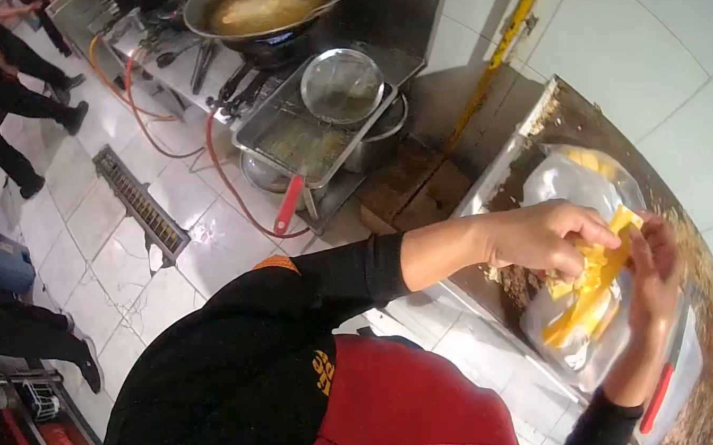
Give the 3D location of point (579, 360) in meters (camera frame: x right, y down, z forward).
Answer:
(0.334, 0.195, 0.369)

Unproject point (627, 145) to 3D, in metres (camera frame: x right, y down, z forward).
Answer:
(0.618, -0.191, 0.544)

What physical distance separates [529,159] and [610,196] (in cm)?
21.3

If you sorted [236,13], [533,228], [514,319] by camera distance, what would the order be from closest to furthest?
[533,228] → [514,319] → [236,13]

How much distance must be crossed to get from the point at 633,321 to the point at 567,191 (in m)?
0.252

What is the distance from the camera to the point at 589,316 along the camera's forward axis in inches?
15.86

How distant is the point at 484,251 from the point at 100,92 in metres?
2.556

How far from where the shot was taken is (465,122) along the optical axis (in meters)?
1.105

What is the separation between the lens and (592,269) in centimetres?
22.5

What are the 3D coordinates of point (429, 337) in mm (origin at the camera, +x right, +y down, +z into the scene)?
(299, 460, 1242)

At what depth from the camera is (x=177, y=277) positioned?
1.354 meters

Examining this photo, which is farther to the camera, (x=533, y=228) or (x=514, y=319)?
(x=514, y=319)

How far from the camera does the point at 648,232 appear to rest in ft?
0.755

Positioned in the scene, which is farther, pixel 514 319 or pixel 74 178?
pixel 74 178

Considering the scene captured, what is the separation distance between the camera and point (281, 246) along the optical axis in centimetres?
139.5

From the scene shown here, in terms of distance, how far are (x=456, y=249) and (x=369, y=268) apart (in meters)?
0.078

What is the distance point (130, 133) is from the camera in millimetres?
1670

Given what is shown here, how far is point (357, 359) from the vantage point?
0.806ft

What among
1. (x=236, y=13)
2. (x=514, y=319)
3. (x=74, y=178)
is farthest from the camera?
(x=74, y=178)

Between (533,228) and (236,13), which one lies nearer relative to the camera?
(533,228)

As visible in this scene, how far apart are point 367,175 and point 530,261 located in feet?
3.660

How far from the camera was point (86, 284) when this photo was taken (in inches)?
51.65

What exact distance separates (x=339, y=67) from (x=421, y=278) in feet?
2.510
